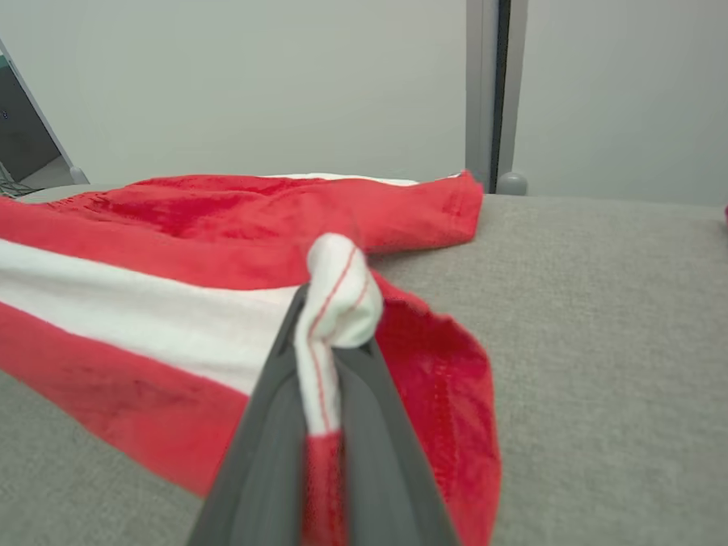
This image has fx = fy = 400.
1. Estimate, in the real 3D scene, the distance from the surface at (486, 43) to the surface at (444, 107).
3.5 inches
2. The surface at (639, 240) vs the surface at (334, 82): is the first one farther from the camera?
no
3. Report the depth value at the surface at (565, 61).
18.6 inches
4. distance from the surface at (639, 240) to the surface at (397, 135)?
16.3 inches
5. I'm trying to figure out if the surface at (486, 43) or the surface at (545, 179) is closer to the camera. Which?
the surface at (486, 43)
